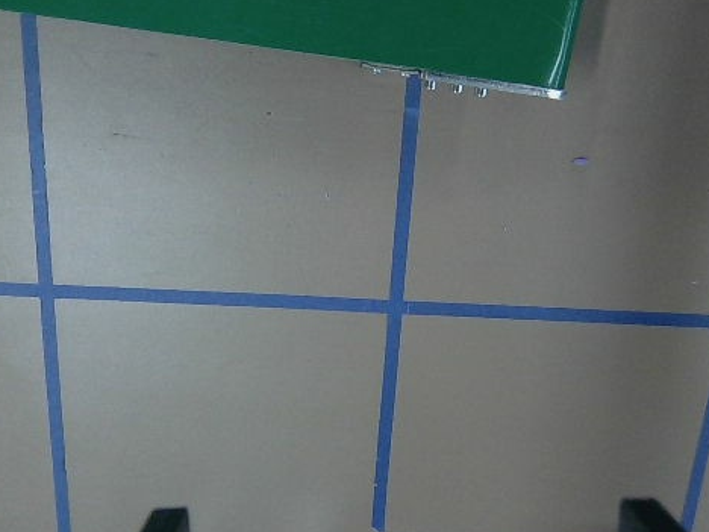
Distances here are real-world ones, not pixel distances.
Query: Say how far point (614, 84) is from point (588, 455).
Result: 271 mm
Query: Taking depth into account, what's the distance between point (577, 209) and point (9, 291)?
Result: 394 mm
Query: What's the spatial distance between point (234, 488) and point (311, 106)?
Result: 293 mm
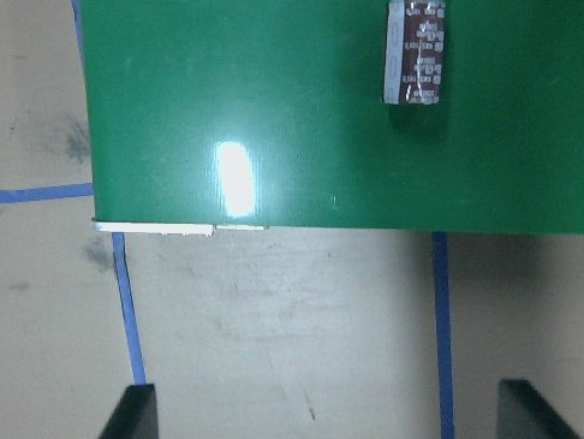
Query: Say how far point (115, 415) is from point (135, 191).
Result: 229 mm
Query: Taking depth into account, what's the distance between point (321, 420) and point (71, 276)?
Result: 228 mm
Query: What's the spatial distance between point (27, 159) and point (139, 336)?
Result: 164 mm
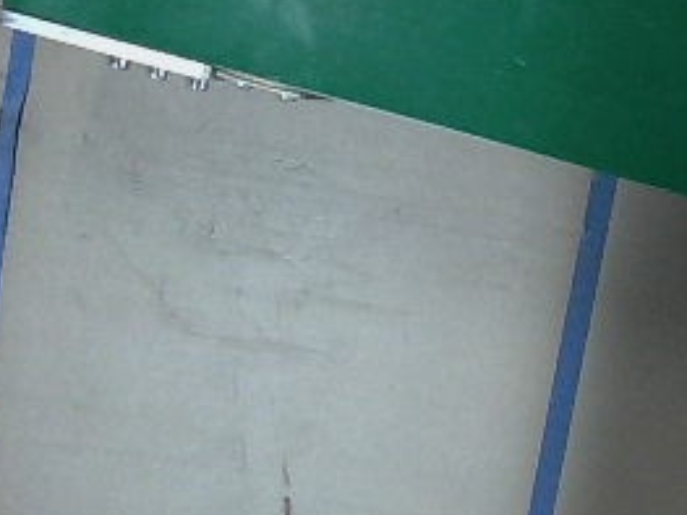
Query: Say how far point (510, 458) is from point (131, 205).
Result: 185 mm
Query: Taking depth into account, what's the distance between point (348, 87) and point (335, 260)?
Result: 102 mm
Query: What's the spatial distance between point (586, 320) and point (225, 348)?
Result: 147 mm
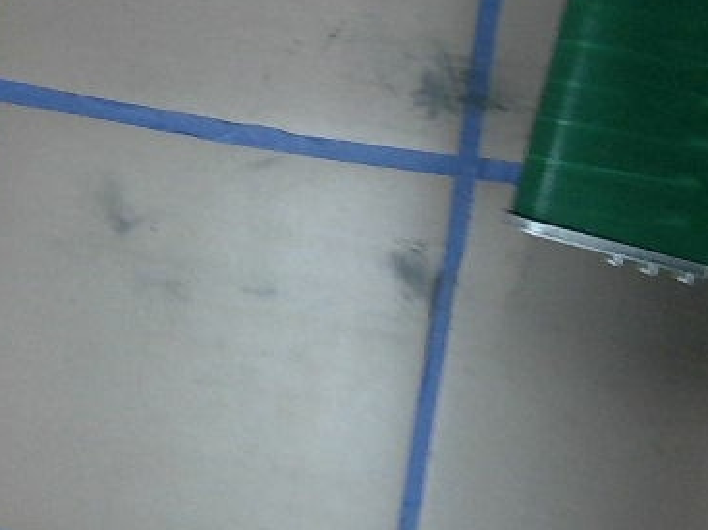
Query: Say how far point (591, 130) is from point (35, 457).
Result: 330 mm
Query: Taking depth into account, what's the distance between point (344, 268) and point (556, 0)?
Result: 159 mm
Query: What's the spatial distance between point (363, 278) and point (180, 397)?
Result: 115 mm
